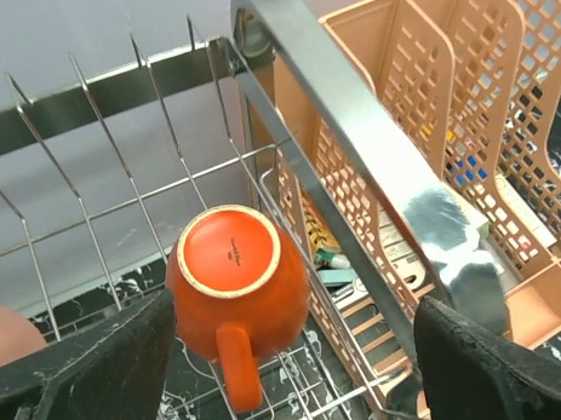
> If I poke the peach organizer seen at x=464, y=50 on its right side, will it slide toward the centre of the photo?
Yes.
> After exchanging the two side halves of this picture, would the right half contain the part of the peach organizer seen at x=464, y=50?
No.
